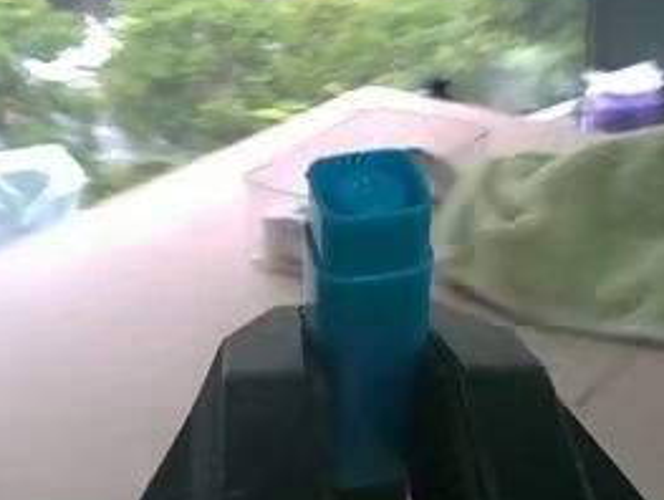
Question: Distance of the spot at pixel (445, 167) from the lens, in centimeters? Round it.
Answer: Approx. 63 cm.

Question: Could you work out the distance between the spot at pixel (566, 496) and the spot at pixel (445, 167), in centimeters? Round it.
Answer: Approx. 57 cm.

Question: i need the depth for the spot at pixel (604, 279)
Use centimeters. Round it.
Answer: Approx. 53 cm.

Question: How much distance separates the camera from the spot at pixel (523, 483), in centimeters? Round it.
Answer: Approx. 7 cm.

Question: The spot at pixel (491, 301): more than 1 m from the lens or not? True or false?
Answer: False.

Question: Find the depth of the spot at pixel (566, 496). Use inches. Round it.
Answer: Approx. 3 in.

